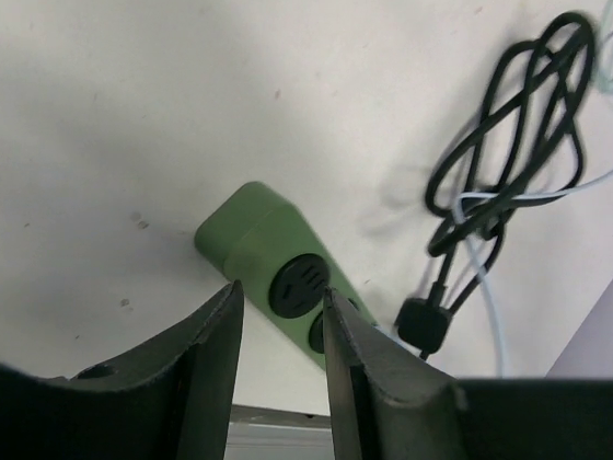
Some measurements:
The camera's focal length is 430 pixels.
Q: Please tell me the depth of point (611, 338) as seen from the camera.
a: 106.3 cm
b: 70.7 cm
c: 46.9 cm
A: b: 70.7 cm
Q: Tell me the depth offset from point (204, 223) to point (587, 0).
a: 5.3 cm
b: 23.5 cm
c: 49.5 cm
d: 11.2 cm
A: d: 11.2 cm
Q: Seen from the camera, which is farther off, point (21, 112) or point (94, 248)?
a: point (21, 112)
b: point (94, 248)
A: b: point (94, 248)
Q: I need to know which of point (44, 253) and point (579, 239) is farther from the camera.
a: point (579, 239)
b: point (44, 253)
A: a: point (579, 239)
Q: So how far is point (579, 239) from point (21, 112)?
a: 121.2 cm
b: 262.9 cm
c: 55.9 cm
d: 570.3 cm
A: c: 55.9 cm
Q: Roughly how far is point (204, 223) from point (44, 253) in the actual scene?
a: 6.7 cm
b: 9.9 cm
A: a: 6.7 cm
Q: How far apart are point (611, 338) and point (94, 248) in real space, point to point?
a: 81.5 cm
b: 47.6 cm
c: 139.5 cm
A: a: 81.5 cm
